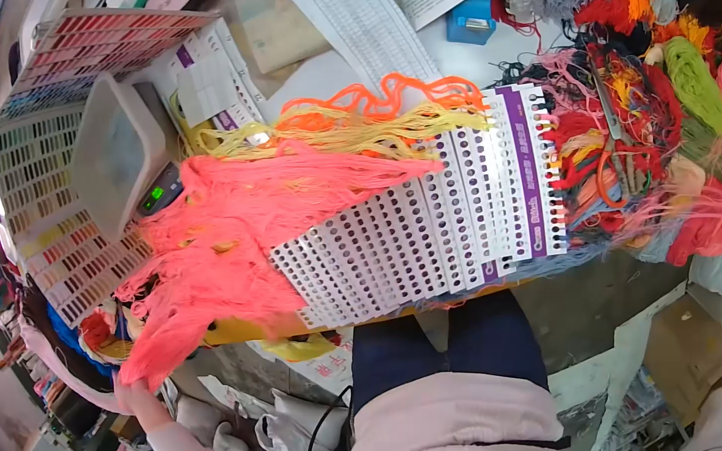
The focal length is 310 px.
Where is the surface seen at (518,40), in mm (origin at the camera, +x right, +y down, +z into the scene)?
(224, -268, 342)

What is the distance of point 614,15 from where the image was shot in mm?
233

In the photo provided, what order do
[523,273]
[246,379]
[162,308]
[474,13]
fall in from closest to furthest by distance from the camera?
[474,13]
[523,273]
[162,308]
[246,379]

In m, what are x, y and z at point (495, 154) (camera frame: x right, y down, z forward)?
(0.180, -0.096, 0.378)

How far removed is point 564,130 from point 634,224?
0.21 metres

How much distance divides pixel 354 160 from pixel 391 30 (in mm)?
188

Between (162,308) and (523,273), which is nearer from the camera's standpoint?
(523,273)

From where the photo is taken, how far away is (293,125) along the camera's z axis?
44.4 cm

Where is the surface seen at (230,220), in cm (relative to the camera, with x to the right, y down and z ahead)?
(-22.9, -0.6, 50.6)

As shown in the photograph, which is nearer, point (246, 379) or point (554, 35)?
point (554, 35)

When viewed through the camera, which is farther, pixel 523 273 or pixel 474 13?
pixel 523 273

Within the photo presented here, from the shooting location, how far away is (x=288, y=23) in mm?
349

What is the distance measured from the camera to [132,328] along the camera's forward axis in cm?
57.7

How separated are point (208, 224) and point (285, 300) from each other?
20.2 centimetres

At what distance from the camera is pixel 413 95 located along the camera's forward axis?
0.40m

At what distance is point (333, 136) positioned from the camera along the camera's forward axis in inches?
17.15

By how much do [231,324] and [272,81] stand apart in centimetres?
53.1

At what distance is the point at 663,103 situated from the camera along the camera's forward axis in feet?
0.84

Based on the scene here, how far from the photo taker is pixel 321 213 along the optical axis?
1.488 feet

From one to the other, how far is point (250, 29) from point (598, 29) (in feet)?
1.75

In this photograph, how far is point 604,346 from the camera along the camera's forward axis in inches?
46.99

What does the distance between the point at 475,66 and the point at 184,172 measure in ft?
1.63

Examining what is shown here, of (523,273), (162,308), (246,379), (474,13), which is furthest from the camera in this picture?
(246,379)
